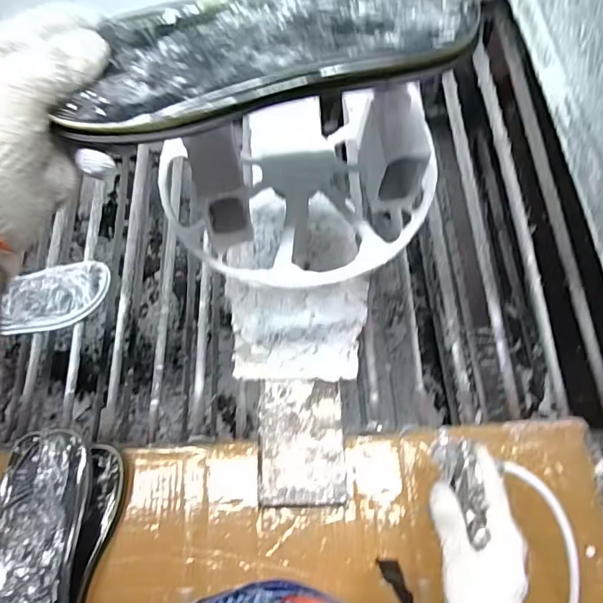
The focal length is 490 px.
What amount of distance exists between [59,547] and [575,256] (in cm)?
83.6

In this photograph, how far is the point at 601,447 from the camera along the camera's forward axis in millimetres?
629

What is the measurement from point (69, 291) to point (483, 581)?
0.69 m

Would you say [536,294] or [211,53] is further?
[536,294]

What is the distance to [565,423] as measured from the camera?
0.65m

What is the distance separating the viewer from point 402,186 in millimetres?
487

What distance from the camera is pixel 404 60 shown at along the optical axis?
302mm

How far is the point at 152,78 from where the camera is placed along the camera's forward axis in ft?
0.99

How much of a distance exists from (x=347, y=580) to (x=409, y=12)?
566 mm

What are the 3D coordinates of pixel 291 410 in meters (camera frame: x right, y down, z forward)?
(-0.014, 0.144, 0.631)

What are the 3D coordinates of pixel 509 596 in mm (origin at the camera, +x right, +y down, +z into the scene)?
(170, 242, 391)

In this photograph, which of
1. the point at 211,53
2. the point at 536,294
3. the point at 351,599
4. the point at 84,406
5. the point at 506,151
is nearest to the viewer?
the point at 211,53

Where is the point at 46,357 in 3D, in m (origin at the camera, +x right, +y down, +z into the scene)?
(-0.599, 0.132, 1.120)

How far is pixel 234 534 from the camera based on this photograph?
0.59 m

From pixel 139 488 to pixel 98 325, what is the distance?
0.82m

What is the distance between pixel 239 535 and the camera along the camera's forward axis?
58.6cm

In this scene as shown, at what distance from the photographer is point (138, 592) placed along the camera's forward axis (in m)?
0.56

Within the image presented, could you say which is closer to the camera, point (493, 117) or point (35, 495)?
point (35, 495)

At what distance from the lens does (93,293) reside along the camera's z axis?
0.77 m

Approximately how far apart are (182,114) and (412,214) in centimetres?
27.0

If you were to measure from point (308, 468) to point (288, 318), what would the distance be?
0.19 m

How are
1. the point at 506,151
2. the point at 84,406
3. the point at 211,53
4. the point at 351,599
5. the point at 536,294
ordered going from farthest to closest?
the point at 84,406, the point at 506,151, the point at 536,294, the point at 351,599, the point at 211,53

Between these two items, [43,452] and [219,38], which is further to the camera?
[43,452]
